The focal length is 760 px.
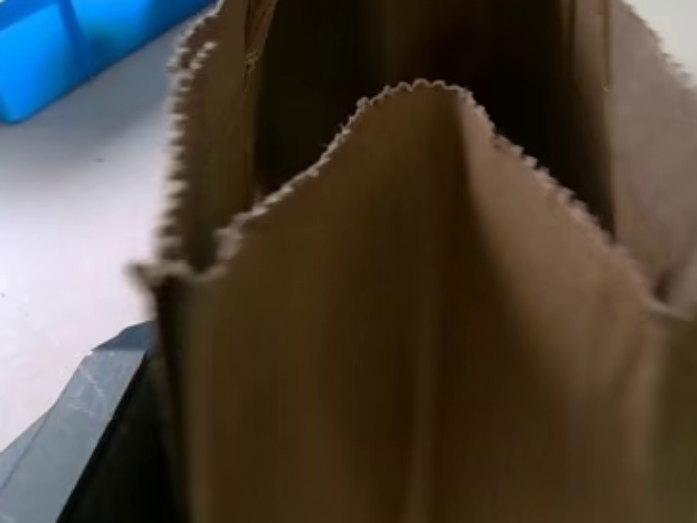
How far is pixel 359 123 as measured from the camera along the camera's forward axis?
0.071 metres

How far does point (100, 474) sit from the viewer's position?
0.211ft

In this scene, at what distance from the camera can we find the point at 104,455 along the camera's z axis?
2.57 inches

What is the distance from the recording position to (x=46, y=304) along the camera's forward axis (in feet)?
0.868

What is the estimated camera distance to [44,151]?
14.01 inches

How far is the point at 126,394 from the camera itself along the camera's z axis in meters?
0.070

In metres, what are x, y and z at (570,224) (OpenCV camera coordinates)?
(0.017, -0.003, 0.058)

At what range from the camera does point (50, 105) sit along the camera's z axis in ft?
1.286

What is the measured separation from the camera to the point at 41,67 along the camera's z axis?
1.236 ft

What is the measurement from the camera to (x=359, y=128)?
7.1cm
